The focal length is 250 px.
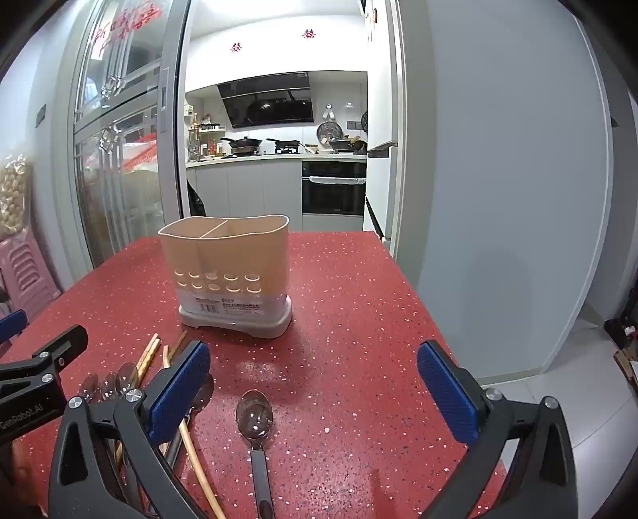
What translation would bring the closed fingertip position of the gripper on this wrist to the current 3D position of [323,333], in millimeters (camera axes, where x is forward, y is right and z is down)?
(172, 12, 39)

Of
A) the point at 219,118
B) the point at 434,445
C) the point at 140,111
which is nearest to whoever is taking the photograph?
the point at 434,445

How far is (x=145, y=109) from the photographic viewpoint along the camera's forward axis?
0.527 m

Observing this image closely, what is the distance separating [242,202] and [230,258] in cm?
206.0

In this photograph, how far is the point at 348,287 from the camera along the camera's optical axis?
40.3 cm

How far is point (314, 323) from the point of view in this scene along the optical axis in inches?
12.66

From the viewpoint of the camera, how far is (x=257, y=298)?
0.270 metres

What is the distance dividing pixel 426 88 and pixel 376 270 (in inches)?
16.75

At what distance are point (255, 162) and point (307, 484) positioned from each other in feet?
7.177

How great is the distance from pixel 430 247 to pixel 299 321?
15.59 inches

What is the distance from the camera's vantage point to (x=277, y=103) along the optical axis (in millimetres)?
2080

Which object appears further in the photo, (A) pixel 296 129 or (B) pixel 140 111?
(A) pixel 296 129

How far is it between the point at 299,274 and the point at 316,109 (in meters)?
2.333

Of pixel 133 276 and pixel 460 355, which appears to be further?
pixel 460 355

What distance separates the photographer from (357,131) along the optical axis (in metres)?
2.145

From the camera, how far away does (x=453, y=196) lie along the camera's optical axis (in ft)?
1.579

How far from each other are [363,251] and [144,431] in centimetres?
53.5

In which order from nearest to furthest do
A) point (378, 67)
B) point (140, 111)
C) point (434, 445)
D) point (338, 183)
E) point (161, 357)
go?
point (434, 445) < point (161, 357) < point (140, 111) < point (378, 67) < point (338, 183)

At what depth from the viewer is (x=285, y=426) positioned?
0.186 meters

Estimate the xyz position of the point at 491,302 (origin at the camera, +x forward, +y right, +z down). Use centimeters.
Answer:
(58.1, 53.1, 8.8)

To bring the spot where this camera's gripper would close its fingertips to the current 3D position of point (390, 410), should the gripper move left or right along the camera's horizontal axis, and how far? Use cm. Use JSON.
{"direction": "right", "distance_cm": 7.2}

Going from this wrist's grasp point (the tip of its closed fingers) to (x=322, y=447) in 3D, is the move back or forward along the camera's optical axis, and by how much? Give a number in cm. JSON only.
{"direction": "forward", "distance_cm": 3.7}

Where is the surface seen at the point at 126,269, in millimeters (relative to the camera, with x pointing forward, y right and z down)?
(469, -450, -8)

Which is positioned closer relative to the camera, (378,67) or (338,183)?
(378,67)

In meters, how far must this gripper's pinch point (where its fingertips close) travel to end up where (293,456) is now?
0.117

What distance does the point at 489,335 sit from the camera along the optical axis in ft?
2.083

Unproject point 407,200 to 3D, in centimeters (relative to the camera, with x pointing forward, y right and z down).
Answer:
(50.7, 21.5, -16.3)
